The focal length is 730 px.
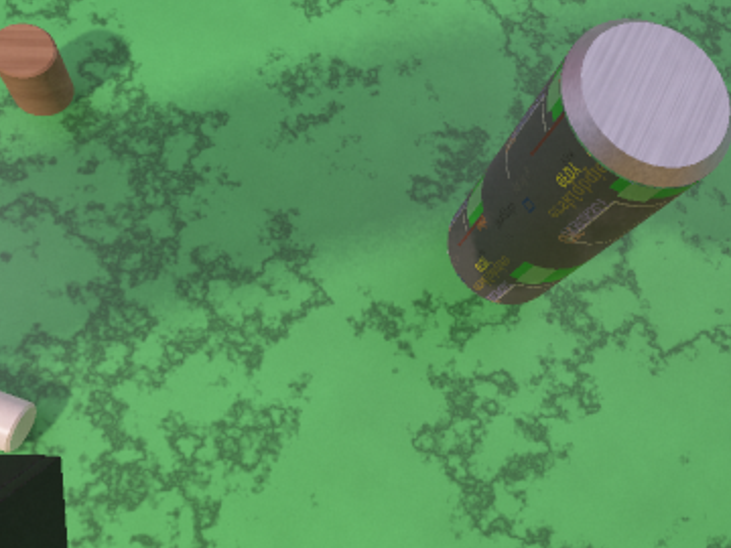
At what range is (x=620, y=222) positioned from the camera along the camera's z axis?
218 millimetres

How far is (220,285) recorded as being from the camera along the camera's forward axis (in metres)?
0.301

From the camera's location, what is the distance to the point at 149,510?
27.2 cm

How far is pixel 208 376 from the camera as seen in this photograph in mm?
290

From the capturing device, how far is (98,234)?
0.300 meters

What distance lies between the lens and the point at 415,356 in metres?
0.304

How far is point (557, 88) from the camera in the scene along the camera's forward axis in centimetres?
20.0
